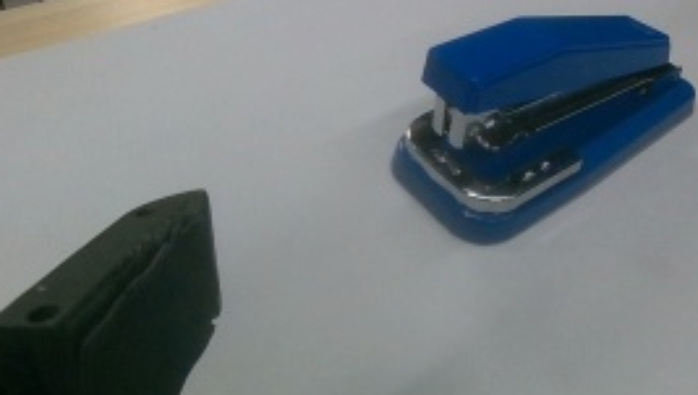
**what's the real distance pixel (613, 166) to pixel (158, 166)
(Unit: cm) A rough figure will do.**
About 17 cm apart.

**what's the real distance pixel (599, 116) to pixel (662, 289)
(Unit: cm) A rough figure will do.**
About 7 cm apart.

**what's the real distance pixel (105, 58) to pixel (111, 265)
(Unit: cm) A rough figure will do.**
About 23 cm apart.

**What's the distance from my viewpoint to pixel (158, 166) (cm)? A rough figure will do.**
Somewhere near 22 cm.

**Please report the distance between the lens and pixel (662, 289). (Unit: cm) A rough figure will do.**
It's 17 cm away.

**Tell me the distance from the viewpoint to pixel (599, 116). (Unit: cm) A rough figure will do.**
I'd estimate 21 cm.

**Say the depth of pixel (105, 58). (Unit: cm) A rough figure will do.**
28 cm or so.

